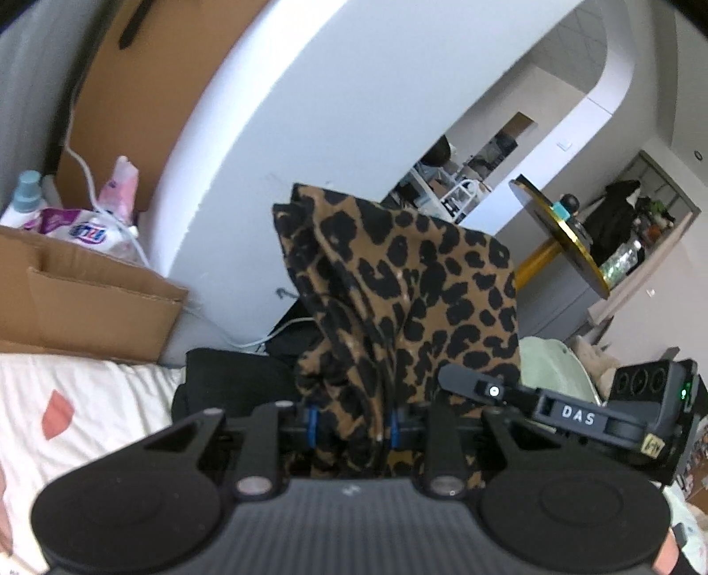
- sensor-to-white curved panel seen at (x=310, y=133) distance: 32 cm
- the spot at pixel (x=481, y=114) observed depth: 269 cm
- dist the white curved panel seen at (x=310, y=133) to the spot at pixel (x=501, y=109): 322 cm
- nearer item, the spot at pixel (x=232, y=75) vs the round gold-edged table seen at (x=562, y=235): the spot at pixel (x=232, y=75)
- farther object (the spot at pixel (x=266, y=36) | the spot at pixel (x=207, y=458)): the spot at pixel (x=266, y=36)
